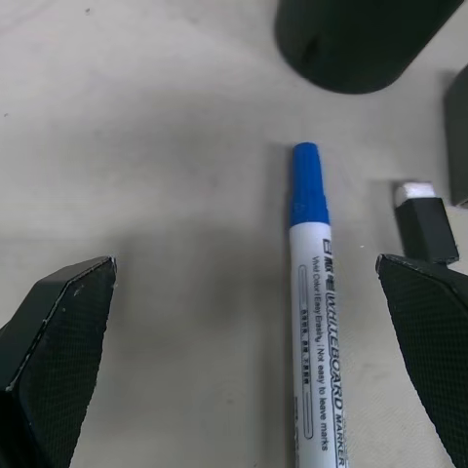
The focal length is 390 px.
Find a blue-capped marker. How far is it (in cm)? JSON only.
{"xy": [319, 409], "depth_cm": 11.2}
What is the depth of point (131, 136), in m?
0.149
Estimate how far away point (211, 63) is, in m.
0.166
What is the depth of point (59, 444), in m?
0.067
